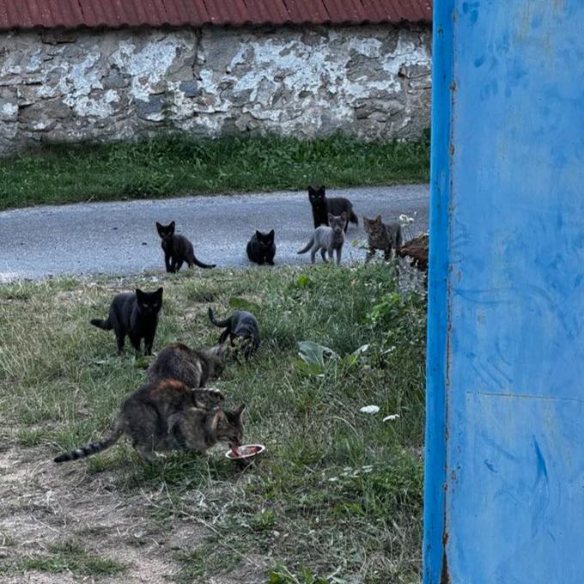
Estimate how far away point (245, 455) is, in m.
5.262
